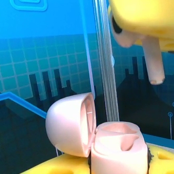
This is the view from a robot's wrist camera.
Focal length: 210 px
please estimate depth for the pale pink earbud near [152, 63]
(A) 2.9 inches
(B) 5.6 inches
A
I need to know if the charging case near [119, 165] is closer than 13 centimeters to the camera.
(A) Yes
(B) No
A
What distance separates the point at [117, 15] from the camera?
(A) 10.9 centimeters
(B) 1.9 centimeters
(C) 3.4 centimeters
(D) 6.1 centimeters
D
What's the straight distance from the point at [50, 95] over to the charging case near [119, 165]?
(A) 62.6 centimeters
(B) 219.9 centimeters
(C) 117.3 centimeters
A
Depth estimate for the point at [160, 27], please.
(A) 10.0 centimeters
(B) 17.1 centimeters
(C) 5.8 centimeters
C
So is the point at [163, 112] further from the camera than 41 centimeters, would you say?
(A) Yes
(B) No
A
